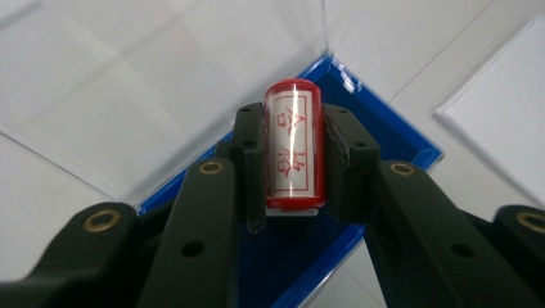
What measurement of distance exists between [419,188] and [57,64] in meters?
0.215

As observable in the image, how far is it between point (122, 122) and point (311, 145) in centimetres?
12.2

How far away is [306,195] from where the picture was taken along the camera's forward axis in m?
0.097

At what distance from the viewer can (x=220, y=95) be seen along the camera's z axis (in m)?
0.171

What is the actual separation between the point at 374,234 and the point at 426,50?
15.2 cm

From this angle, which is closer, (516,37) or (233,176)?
(233,176)

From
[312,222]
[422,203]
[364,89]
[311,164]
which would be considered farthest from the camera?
[364,89]

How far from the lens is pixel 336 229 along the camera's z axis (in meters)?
0.132

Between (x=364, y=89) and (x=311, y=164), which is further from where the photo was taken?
(x=364, y=89)

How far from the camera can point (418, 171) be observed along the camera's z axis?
0.261 ft

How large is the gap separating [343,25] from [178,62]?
4.42 inches

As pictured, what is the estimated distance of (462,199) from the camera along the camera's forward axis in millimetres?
151

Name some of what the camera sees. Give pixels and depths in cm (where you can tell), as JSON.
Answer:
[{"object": "red stamp", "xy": [293, 145], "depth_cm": 10.0}, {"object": "blue tray", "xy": [399, 137], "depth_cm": 14.6}, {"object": "clear lid", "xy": [161, 77]}]

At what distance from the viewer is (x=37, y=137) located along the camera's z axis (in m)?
0.161

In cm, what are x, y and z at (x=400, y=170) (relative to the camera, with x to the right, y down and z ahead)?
(3.7, 0.5, 8.1)

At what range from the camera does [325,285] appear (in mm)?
138

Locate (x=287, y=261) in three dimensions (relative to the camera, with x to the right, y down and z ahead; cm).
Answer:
(0.7, 4.9, 12.8)

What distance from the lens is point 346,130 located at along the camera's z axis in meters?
0.092
